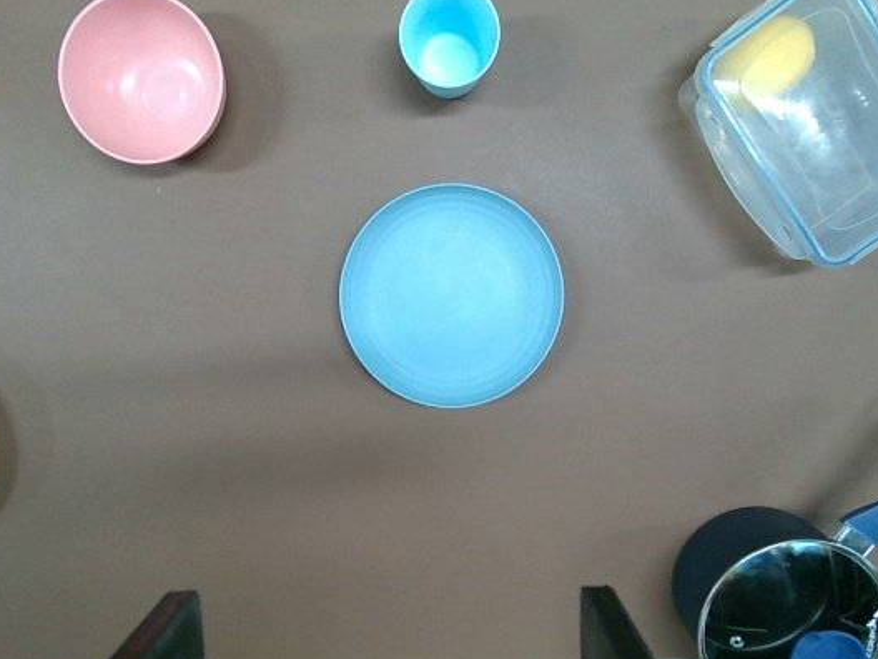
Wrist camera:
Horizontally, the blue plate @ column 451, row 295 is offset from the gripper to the right.
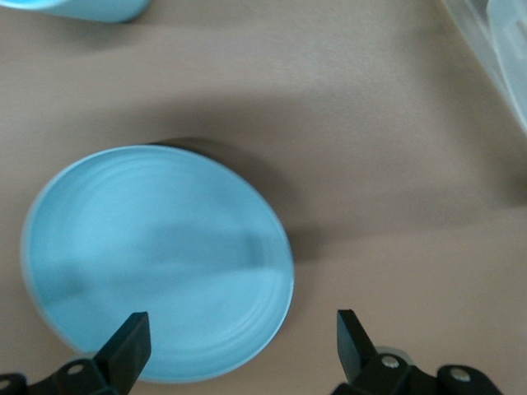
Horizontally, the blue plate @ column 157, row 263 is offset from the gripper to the left.
